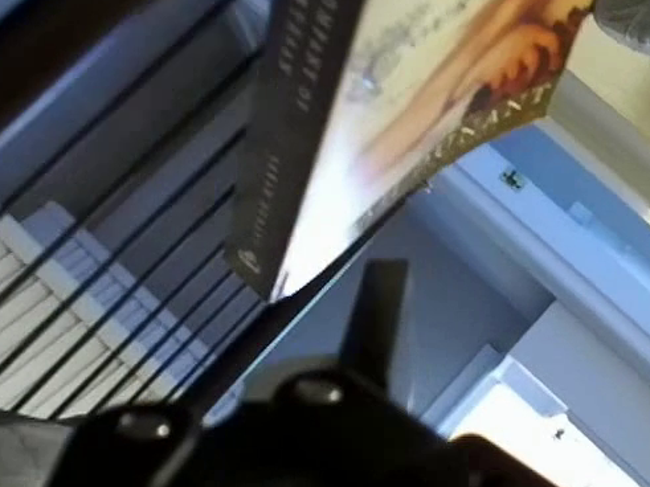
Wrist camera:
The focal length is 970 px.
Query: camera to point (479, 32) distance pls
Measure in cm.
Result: Around 23.8 cm.
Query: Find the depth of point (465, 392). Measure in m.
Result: Estimated at 2.811 m.
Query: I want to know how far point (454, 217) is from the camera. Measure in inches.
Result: I'd estimate 108.7 in.
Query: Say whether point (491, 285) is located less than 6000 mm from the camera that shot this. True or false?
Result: true
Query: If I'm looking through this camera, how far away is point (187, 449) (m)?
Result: Maybe 0.112 m.
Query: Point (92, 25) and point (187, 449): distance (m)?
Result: Roughly 0.085 m.
